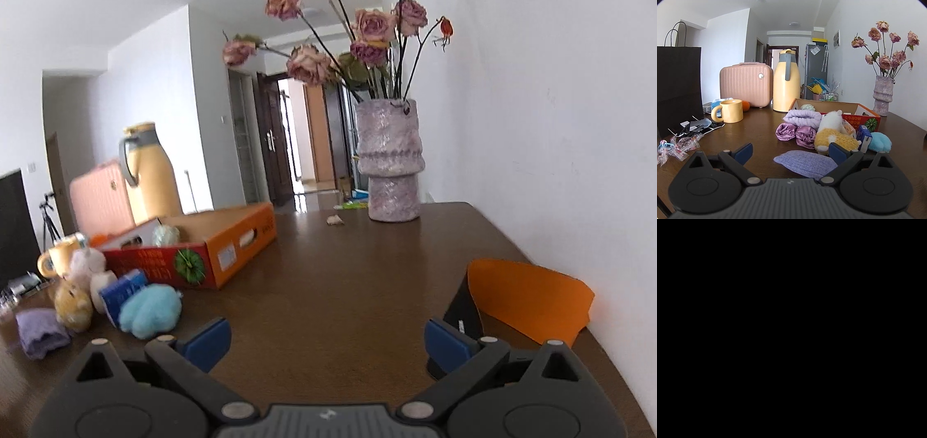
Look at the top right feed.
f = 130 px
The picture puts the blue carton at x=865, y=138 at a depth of two hundred seventy-two millimetres.
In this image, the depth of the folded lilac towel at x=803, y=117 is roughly three hundred forty-five millimetres.
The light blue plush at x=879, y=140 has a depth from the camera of two hundred seventy-nine millimetres.
